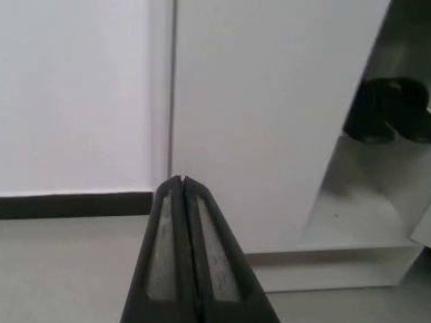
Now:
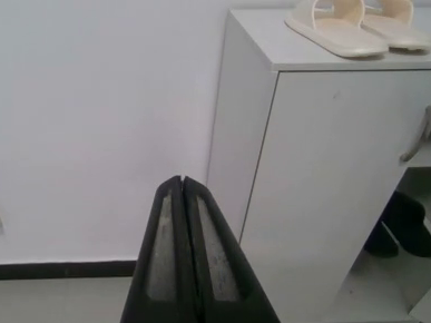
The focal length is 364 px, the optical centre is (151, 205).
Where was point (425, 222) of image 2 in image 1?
[430, 109]
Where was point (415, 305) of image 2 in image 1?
[417, 226]
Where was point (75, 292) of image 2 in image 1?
[2, 235]
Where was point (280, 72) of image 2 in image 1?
out of view
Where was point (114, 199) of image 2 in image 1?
[36, 105]
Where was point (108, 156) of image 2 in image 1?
[20, 38]
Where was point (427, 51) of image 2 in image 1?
out of view
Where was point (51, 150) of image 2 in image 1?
out of view
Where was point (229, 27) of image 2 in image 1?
out of view
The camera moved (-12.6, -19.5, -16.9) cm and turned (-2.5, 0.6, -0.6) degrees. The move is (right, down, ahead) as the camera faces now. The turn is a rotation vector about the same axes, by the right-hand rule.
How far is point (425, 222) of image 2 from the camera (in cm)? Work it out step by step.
Match in image 1: (430, 109)
Lens distortion: too large to triangulate
Estimated depth: about 71.9 cm
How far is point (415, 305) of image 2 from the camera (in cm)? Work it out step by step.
Match in image 1: (417, 226)
Lens distortion: too large to triangulate
Estimated depth: about 73.2 cm
